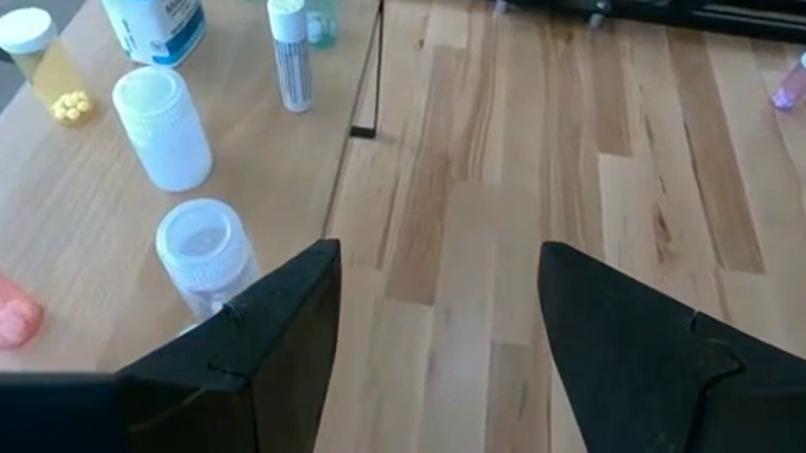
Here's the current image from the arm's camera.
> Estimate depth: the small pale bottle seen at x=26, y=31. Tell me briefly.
The small pale bottle seen at x=26, y=31 sits 26.8 centimetres from the camera.
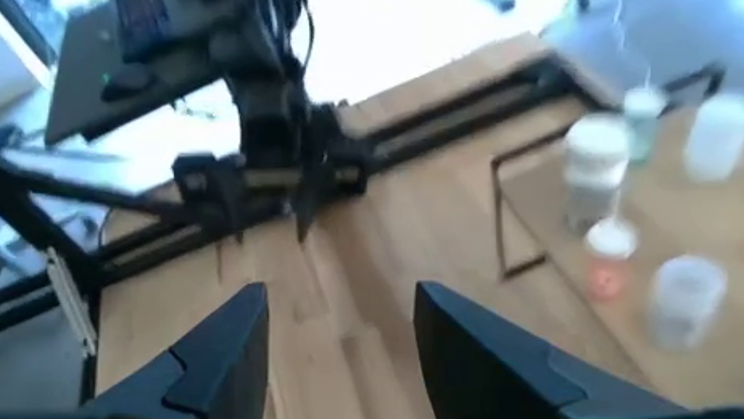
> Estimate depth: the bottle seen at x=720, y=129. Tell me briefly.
The bottle seen at x=720, y=129 sits 36.3 centimetres from the camera.
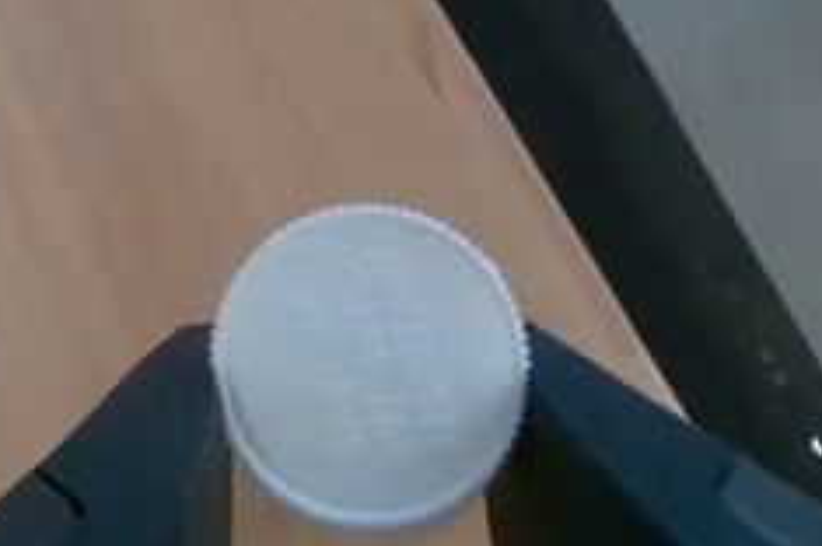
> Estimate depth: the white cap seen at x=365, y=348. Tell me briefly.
The white cap seen at x=365, y=348 sits 9.0 centimetres from the camera.
